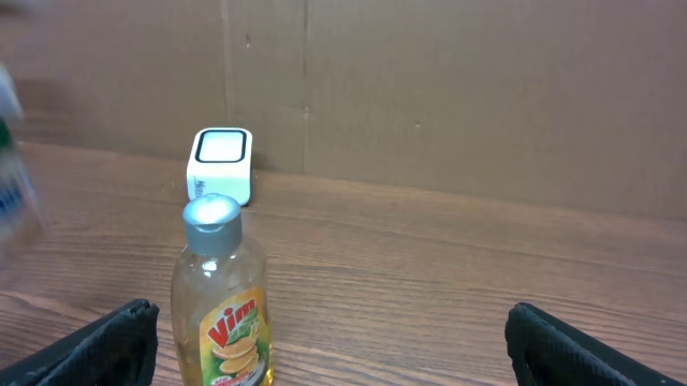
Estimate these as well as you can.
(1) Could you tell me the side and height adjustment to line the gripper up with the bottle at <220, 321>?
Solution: left 2.8 inches, then down 3.3 inches
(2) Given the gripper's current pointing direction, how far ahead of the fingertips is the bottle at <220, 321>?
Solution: approx. 3.3 inches
